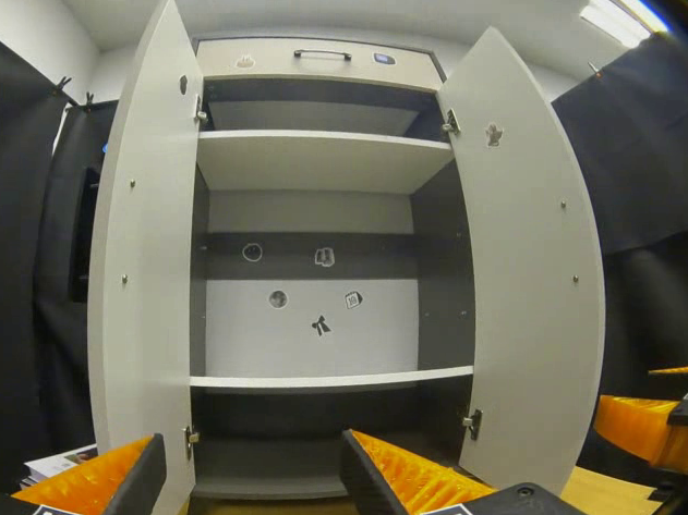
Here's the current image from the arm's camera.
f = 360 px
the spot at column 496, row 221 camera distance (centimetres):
49.0
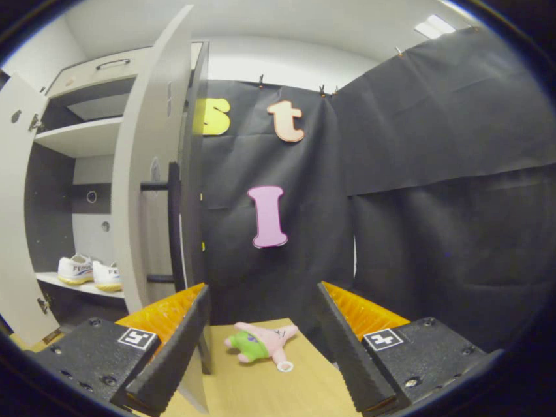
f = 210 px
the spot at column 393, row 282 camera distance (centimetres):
82.4
